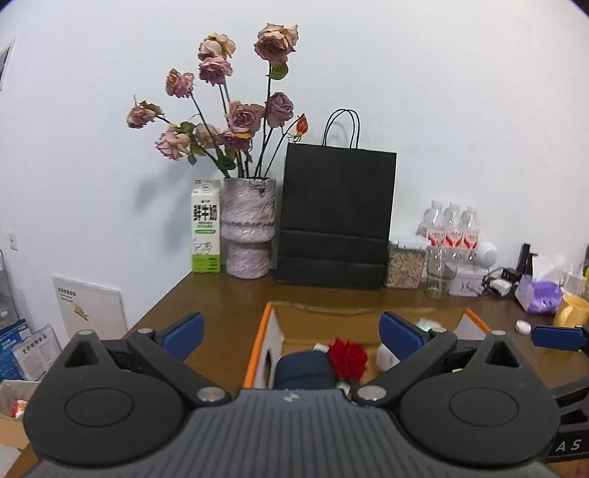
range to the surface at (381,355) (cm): 32.7
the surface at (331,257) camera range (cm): 62.2
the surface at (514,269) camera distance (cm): 70.6
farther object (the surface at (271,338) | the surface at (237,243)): surface at (237,243)
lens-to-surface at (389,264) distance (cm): 62.4
